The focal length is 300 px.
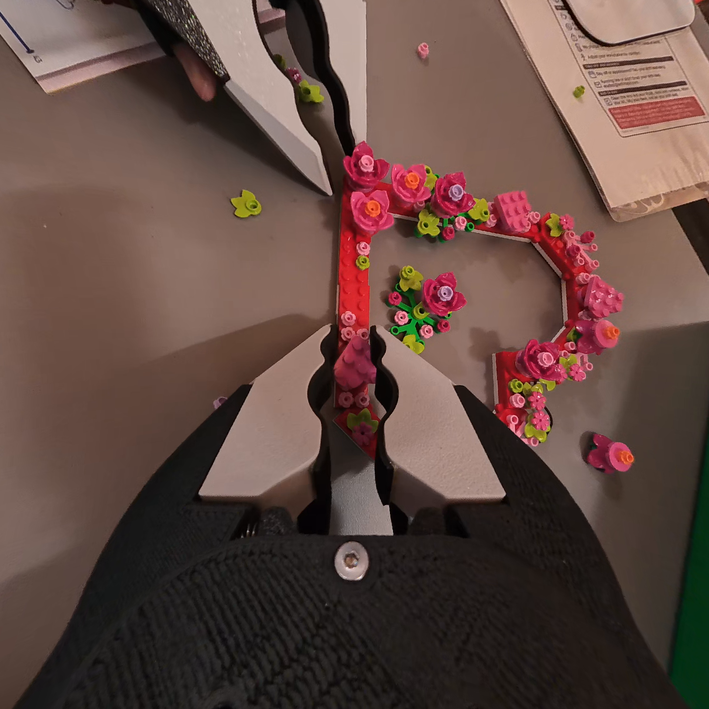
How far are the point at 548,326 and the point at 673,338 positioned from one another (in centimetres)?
11.0

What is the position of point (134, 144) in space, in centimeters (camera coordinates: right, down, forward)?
(-11.1, -10.6, 15.0)

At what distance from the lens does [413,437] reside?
0.078m

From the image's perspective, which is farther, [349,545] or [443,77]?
[443,77]

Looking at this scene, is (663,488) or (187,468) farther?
(663,488)

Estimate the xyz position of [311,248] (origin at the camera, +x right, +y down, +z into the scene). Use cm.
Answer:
(-2.4, -5.8, 16.3)

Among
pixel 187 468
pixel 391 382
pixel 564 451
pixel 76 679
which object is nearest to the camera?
pixel 76 679

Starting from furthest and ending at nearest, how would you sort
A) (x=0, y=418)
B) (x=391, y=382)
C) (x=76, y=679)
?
1. (x=0, y=418)
2. (x=391, y=382)
3. (x=76, y=679)

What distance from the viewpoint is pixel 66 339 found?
0.427 ft

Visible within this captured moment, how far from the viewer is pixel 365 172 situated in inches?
5.83

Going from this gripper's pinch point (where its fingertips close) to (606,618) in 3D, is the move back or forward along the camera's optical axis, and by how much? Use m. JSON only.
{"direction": "back", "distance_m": 0.107}

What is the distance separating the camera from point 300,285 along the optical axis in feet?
0.520

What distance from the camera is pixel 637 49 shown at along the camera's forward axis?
0.858 ft

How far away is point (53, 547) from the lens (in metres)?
0.118

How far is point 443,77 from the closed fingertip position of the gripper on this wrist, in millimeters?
196

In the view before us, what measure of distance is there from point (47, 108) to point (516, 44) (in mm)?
308

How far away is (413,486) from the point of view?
67 millimetres

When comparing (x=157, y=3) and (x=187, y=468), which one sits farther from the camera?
(x=157, y=3)

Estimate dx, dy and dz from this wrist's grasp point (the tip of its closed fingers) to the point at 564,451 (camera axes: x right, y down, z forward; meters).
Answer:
(0.127, 0.072, 0.026)

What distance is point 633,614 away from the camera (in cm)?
17.2

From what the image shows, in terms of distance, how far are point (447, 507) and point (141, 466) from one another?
0.131m

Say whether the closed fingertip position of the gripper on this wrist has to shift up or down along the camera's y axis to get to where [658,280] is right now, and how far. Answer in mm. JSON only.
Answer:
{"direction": "up", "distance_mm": 42}

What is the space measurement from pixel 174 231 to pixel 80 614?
151 mm

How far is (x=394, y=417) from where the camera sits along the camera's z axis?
8.4cm

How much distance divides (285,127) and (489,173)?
0.141m

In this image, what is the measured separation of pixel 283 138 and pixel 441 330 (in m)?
0.123

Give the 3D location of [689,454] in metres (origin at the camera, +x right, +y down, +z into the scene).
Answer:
(0.227, 0.068, 0.202)
